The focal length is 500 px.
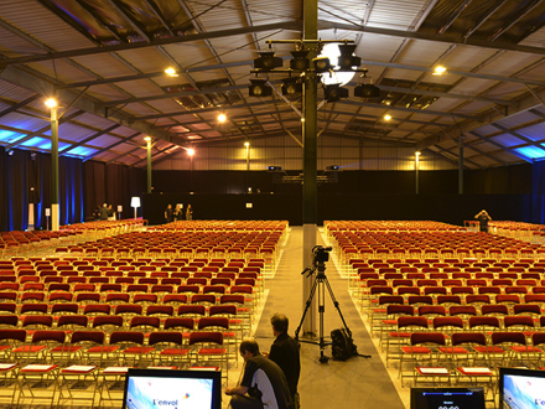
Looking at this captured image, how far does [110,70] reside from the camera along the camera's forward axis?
21294mm

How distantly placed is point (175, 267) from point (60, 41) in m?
10.1

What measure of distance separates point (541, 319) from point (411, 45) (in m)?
14.2

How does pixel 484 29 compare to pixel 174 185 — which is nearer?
pixel 484 29

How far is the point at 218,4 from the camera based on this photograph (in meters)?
15.1

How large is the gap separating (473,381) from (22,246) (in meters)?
15.5

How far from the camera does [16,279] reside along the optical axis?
34.0 feet

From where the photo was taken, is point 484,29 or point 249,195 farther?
point 249,195

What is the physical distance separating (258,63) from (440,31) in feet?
36.6

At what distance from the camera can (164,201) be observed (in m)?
36.5

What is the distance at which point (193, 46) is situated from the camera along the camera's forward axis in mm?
19405

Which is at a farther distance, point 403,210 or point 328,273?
point 403,210

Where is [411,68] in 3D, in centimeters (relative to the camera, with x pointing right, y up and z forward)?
(562, 546, 1995)

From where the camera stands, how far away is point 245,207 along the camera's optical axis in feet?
122

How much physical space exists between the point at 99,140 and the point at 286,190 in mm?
15819

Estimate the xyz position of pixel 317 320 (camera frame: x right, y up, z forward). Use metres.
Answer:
(0.77, -1.95, 8.39)

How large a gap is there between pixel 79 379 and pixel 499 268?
909cm

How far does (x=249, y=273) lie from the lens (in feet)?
33.1

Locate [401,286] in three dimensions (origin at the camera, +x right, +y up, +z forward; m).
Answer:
(2.30, -1.46, 8.80)

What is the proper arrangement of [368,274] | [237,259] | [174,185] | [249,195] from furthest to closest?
[174,185] → [249,195] → [237,259] → [368,274]

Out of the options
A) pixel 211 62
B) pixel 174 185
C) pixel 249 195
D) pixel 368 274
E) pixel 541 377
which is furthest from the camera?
pixel 174 185

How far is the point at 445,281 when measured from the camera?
9355 mm

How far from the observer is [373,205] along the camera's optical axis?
3774cm
